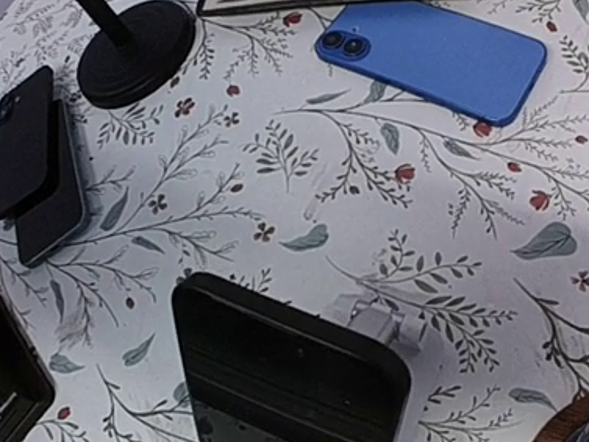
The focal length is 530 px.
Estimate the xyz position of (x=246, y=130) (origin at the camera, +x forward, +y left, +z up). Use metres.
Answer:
(0.349, 0.032, 0.060)

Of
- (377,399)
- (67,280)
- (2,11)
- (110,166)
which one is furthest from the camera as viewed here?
(2,11)

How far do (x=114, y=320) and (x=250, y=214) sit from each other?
0.109 m

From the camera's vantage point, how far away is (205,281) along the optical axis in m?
0.140

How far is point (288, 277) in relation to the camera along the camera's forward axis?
0.958ft

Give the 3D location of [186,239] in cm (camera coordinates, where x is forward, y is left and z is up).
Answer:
(32.6, 6.7, -1.2)

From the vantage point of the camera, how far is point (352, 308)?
271mm

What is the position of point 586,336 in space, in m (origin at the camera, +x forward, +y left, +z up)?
(0.226, -0.141, -0.055)

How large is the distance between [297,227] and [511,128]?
0.448 feet

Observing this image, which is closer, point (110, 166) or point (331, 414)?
point (331, 414)

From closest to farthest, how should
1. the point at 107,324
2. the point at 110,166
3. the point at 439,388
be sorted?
the point at 439,388 → the point at 107,324 → the point at 110,166

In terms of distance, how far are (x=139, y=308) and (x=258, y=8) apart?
235 millimetres

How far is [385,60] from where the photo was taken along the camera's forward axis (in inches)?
12.94

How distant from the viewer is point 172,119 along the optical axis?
0.377 m

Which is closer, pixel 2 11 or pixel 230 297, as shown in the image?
pixel 230 297

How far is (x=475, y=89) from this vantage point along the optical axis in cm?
29.8

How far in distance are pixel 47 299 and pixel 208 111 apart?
0.175 meters

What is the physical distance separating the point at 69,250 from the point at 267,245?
154mm

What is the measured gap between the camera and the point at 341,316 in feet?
0.890

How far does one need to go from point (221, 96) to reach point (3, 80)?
295mm

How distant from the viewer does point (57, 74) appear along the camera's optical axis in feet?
1.521

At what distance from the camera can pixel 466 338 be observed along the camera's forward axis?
0.247 meters

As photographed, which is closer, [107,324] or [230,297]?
[230,297]
